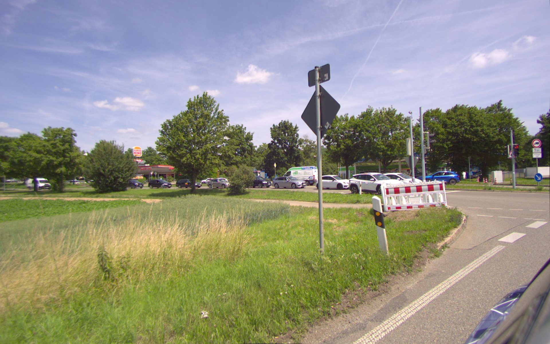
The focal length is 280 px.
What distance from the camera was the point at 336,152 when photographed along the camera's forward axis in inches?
2089

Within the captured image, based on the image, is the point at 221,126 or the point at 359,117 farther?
the point at 359,117

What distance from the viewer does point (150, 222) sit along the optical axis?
37.9 ft

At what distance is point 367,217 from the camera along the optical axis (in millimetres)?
11674

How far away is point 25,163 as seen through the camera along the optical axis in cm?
4207

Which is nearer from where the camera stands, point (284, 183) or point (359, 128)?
point (284, 183)

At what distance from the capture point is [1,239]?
31.8 feet

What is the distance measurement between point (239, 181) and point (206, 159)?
7010mm

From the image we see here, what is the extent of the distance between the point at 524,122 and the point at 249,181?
141ft

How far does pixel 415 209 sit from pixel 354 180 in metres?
11.4

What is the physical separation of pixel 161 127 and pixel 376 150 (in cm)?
3020

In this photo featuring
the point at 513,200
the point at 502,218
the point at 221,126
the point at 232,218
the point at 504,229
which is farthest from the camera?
the point at 221,126

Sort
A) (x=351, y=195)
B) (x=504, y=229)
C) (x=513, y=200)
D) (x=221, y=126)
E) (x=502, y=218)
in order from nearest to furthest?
(x=504, y=229) < (x=502, y=218) < (x=513, y=200) < (x=351, y=195) < (x=221, y=126)

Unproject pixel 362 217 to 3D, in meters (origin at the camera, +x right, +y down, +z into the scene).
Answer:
(3.74, 1.92, 11.68)

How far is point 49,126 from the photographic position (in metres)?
40.8

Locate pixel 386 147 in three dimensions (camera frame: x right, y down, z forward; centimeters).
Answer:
(1730, -311, 4282)

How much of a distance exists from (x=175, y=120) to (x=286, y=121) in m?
25.4

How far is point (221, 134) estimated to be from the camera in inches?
1205

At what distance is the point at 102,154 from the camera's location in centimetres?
3742

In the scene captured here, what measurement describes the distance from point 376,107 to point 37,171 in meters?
52.5

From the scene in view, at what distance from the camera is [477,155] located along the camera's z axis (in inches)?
1656

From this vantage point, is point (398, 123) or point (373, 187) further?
point (398, 123)

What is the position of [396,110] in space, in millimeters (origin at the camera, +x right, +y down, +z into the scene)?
(19058, -8541, 43184)
